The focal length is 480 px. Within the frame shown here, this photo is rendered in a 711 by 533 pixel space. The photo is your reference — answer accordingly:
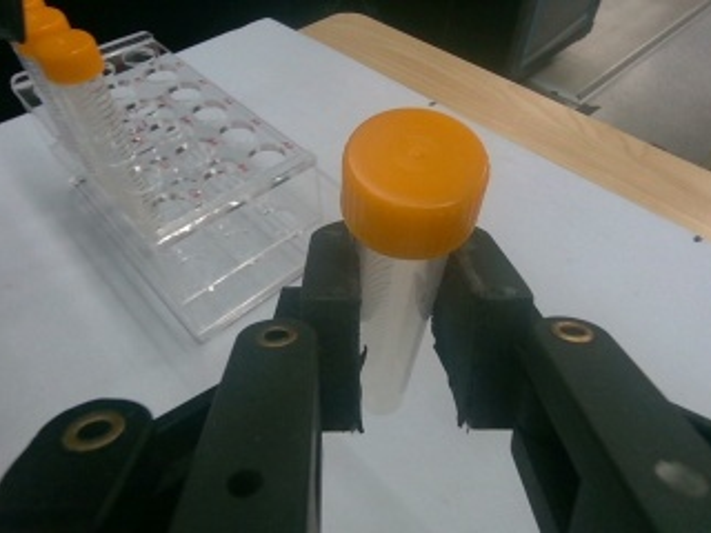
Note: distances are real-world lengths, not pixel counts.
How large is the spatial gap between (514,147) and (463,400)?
28.8cm

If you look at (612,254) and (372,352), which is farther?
(612,254)

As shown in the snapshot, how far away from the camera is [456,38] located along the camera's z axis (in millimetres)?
1393

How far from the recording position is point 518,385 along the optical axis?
79 mm

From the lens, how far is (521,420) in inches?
3.06

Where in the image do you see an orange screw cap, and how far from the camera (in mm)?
[414, 180], 59 mm

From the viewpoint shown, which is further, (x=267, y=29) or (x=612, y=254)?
(x=267, y=29)

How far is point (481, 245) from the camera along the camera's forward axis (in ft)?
0.291

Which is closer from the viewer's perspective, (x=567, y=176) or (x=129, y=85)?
(x=129, y=85)

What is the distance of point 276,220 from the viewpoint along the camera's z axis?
282 millimetres

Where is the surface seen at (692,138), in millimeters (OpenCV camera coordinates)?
(1067, -406, 1505)

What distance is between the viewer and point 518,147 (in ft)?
1.095

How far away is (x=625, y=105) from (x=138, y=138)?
1790mm

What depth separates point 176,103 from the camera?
0.241 metres

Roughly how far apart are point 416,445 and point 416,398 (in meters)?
0.021

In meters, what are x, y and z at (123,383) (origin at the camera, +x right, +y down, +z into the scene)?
(-0.106, 0.053, 0.222)

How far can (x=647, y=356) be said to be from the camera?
0.758ft

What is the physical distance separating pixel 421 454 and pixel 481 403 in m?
0.134
